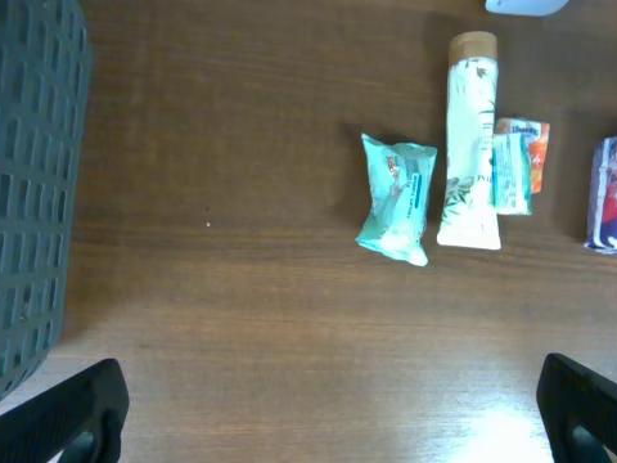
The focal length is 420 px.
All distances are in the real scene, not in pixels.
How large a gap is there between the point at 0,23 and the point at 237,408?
0.351 metres

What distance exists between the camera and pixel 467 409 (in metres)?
0.429

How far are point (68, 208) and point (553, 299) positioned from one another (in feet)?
1.638

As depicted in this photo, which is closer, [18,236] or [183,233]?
[18,236]

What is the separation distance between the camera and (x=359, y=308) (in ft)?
1.393

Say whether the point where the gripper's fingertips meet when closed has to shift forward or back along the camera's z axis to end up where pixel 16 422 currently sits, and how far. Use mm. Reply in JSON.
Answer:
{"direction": "back", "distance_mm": 26}

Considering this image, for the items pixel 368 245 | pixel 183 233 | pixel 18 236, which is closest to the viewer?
pixel 18 236

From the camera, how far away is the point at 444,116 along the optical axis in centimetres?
43.9

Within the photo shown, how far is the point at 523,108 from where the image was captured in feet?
1.463

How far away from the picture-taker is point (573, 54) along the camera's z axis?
45.2 cm

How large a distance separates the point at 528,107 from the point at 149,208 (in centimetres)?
41.6

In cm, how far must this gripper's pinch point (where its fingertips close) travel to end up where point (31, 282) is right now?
31.4

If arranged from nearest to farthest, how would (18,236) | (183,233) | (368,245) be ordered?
(18,236) → (368,245) → (183,233)

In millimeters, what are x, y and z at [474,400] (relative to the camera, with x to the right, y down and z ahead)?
(177, 180, 430)

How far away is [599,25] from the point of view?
45.6cm

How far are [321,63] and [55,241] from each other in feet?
0.980

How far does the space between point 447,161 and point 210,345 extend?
0.978 feet

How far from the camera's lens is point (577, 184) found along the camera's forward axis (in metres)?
0.448

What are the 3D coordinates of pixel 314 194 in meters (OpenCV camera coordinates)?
(0.007, -0.037, 0.425)

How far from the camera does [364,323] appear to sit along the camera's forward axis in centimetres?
42.4

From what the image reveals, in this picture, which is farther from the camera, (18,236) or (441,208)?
(441,208)

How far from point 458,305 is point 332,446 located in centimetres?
19.4

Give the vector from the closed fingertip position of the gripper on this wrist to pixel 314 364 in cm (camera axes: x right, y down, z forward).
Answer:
(0.1, 10.0, 32.4)

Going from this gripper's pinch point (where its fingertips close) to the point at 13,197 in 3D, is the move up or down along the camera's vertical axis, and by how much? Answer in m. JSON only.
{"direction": "up", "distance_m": 0.056}

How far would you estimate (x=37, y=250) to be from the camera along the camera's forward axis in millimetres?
330

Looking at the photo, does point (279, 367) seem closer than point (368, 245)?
No

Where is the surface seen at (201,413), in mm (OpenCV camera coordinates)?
(-103, 176, 410)
